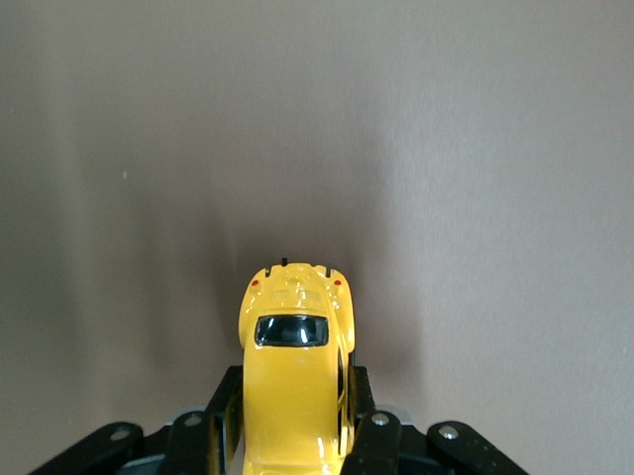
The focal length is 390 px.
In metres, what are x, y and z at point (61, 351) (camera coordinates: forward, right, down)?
(0.174, -0.118, 0.050)

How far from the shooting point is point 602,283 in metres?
0.15

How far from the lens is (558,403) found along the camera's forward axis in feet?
0.53

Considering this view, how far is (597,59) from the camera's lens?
0.15 meters

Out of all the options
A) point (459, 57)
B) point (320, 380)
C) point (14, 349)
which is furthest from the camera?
point (14, 349)

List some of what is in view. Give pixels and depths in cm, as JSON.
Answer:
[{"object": "car", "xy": [293, 382], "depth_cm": 13.0}]

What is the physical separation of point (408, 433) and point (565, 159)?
120 millimetres

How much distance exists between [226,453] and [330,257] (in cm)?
8.1

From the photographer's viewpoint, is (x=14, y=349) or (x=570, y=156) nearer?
(x=570, y=156)

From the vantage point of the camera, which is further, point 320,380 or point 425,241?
point 425,241

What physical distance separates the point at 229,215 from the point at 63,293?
3.34 inches

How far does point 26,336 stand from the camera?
0.17m

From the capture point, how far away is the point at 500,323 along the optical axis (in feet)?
0.52

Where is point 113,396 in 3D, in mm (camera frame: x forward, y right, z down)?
(174, -95, 71)

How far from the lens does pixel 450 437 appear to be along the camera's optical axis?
0.10 metres

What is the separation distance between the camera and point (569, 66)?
0.483 feet

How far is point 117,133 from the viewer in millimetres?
163

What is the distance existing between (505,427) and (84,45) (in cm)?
24.1
